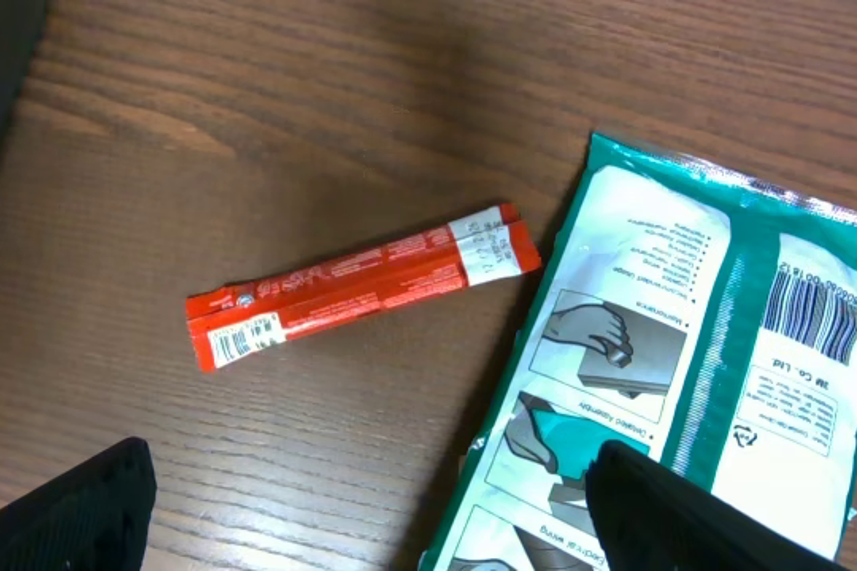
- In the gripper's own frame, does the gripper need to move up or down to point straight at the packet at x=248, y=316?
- It's down in the gripper's frame.
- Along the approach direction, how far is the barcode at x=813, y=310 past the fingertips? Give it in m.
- Around 0.108 metres to go.
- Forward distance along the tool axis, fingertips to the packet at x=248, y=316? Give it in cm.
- 12.5 centimetres forward.
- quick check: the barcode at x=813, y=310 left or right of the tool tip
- From what I can see, right.
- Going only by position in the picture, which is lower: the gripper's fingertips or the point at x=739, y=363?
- The gripper's fingertips are lower in the picture.
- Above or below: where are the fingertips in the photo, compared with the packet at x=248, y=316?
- In the photo, the fingertips are below the packet at x=248, y=316.
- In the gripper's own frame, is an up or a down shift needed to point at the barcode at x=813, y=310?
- You'd move down.
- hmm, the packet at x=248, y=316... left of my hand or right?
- The answer is left.
